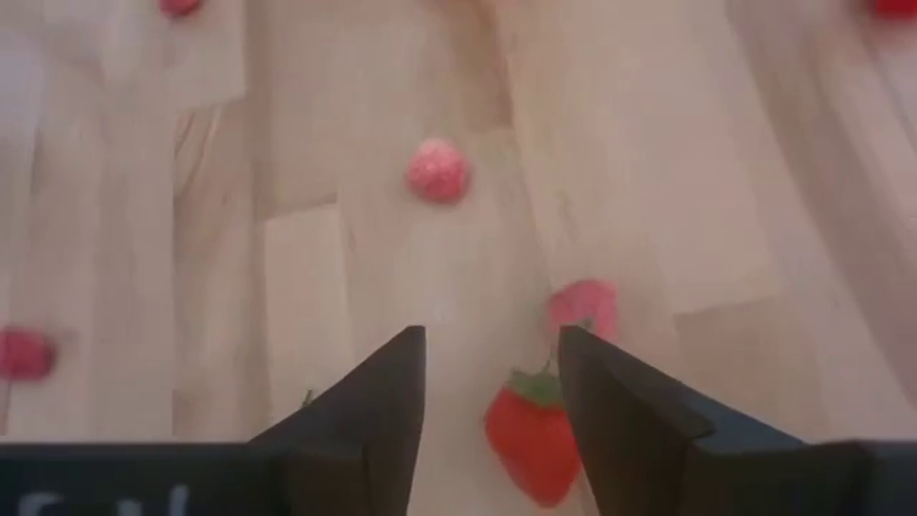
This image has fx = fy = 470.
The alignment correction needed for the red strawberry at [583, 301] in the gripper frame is 4.0 centimeters to the right and 2.4 centimeters down.
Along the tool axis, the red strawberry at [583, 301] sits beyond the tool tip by 7.0 centimeters.
